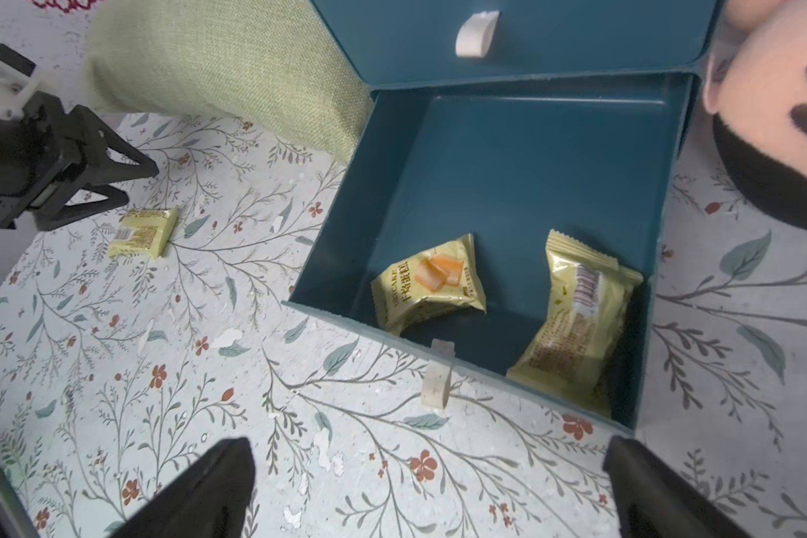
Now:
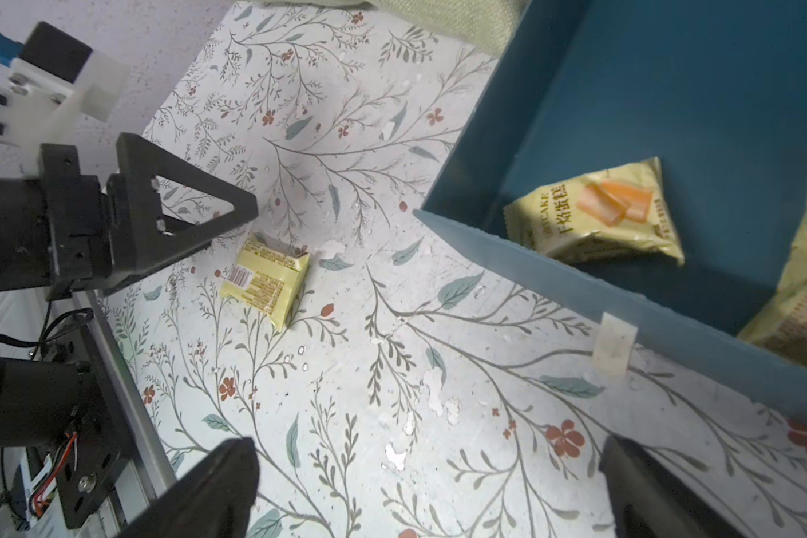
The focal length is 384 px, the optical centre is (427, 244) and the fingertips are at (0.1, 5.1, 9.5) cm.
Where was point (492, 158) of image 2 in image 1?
[356, 243]
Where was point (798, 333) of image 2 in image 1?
[544, 353]
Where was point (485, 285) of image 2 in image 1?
[360, 349]
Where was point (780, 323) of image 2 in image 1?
[534, 348]
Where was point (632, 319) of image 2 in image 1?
[445, 363]
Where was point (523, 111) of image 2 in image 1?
[377, 205]
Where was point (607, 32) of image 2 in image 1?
[436, 138]
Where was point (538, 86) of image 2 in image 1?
[387, 183]
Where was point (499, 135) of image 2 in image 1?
[357, 227]
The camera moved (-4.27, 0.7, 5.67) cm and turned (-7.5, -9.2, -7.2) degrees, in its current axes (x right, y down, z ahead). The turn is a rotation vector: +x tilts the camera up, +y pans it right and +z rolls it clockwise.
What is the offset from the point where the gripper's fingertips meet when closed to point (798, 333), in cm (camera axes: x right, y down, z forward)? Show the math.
In image 1: (544, 353)
Lens distortion: small
Corrected for the turn = (544, 353) rotated by (7.5, 9.2, 7.2) degrees = (598, 323)
Parallax in x = 598 - 798 = -200 px
Pixels from centre = 598 - 427 = 171 px
Depth = (focal length * move right - pixels from centre * move ahead) / parallax = (384 * (-4.27) - 171 * 5.67) / (-200) = (-1639.68 - 969.57) / (-200) = -2609.25 / (-200) = 13.0 cm
Right of the camera ~ 12.6 cm
Down from the camera ~ 2.8 cm
From the fingertips = (right, down, depth) - fingertips = (12.6, 2.8, 13.0) - (0.1, 5.1, 9.5) = (12.5, -2.3, 3.5) cm
Would closing now pinch that exact spot? no
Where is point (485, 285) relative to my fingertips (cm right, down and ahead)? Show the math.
In image 1: (360, 349)
Lens distortion: small
Corrected for the turn = (360, 349) rotated by (7.5, 9.2, 7.2) degrees = (414, 290)
Parallax in x = 414 - 485 = -71 px
Pixels from centre = 414 - 427 = -13 px
Depth = (focal length * move right - pixels from centre * move ahead) / parallax = (384 * (-4.27) - (-13) * 5.67) / (-71) = (-1639.68 - (-73.71)) / (-71) = -1565.97 / (-71) = 22.1 cm
Right of the camera ~ 3.3 cm
Down from the camera ~ 2.2 cm
From the fingertips = (right, down, depth) - fingertips = (3.3, 2.2, 22.1) - (0.1, 5.1, 9.5) = (3.2, -2.9, 12.6) cm
Would closing now pinch that exact spot? no
